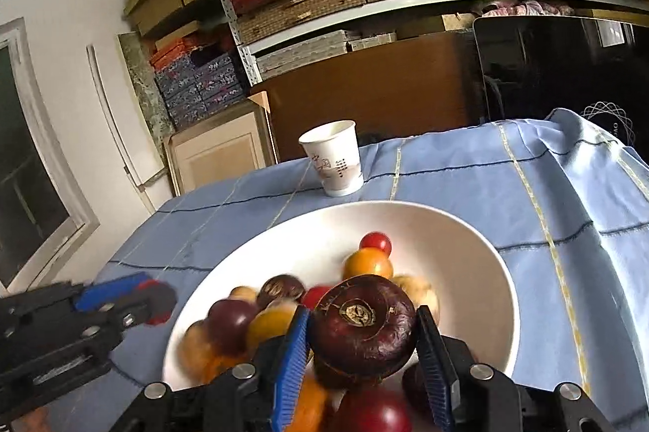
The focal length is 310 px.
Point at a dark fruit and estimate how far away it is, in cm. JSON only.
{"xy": [360, 327], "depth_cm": 10.8}
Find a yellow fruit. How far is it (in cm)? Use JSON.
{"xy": [368, 259], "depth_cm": 21.9}
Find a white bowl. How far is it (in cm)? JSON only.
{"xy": [435, 246], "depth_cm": 24.5}
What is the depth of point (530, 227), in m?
0.257
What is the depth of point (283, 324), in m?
0.151
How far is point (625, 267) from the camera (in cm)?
18.1
